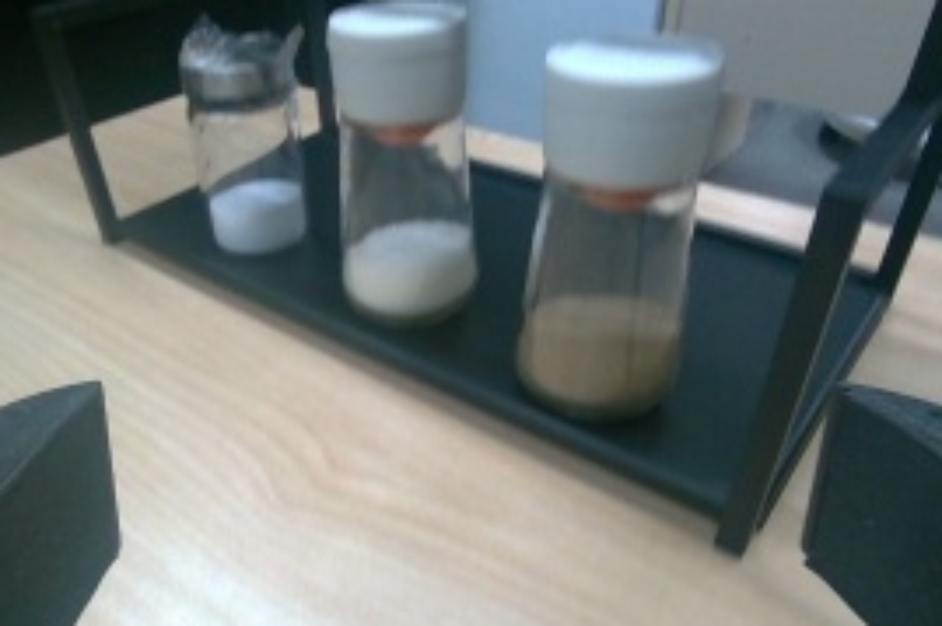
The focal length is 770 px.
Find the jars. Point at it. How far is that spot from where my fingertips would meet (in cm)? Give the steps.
Where the fingertips would meet: at (451, 405), depth ~ 11.2 cm
Jars: at (404, 169), depth ~ 31.0 cm
Forward = object depth - fingertip depth = 31.0 - 11.2 = 19.8 cm
Right of the fingertips ~ -0.4 cm
Down from the fingertips ~ -8.4 cm
Straight-line distance = sqrt(forward**2 + right**2 + down**2) = sqrt(19.8**2 + (-0.4)**2 + (-8.4)**2) = 21.5 cm
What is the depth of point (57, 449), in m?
0.079
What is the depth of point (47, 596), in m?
0.078
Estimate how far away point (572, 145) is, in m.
0.239
